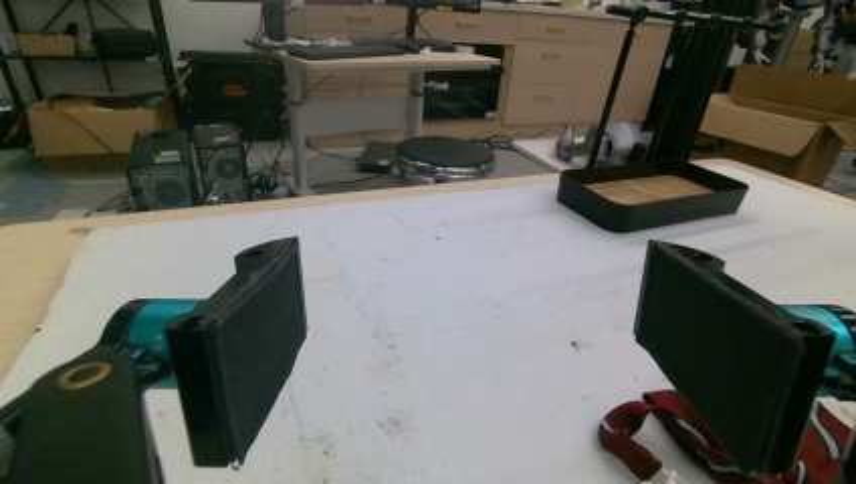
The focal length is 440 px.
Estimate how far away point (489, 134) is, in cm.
299.7
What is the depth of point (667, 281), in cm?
9.1
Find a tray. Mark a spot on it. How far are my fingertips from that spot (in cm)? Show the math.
Where the fingertips would meet: at (465, 271), depth ≈ 11.4 cm
Tray: at (616, 204), depth ≈ 40.8 cm
Ahead = object depth - fingertip depth = 40.8 - 11.4 = 29.4 cm
Right of the fingertips ≈ 16.6 cm
Down from the fingertips ≈ -4.2 cm
Straight-line distance = √(ahead² + right² + down²) = √(29.4² + 16.6² + (-4.2)²) = 34.0 cm
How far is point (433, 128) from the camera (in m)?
2.839
